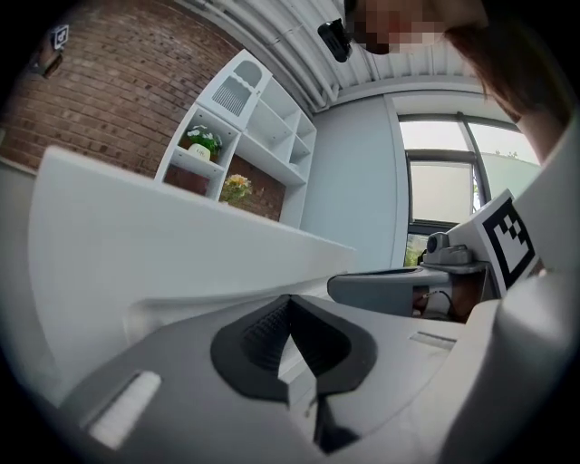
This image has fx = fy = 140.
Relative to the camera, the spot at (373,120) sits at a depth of 4 feet.
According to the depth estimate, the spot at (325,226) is 4 feet from the camera.
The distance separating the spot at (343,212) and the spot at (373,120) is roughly 4 feet.
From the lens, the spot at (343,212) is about 4 feet away.
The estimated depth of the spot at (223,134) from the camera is 2 feet.
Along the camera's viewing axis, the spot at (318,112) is 6 feet out.
